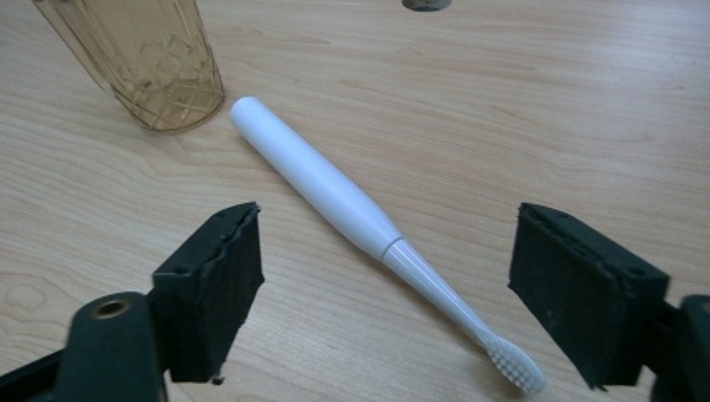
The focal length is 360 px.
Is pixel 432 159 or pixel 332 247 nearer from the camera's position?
pixel 332 247

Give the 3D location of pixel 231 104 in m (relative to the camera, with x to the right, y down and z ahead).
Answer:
(-0.094, -0.075, 0.280)

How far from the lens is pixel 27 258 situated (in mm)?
204

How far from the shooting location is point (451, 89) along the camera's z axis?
0.272m

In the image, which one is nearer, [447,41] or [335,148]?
[335,148]

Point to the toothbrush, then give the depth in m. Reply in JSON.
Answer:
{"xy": [344, 201], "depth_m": 0.186}

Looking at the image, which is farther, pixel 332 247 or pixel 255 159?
pixel 255 159

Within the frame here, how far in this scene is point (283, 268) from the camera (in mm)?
188

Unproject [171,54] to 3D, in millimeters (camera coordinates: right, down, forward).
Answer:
(-115, -93, 228)

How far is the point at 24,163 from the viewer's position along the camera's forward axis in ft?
0.836

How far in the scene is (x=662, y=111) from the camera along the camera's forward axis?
241 millimetres

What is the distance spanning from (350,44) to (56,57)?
0.934ft

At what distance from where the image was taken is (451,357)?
0.156 metres

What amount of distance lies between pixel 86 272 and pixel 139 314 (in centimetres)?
17.4

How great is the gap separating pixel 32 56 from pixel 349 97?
325 millimetres

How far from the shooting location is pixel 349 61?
0.306 metres

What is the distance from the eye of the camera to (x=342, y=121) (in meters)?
0.258

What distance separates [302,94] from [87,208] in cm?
16.3
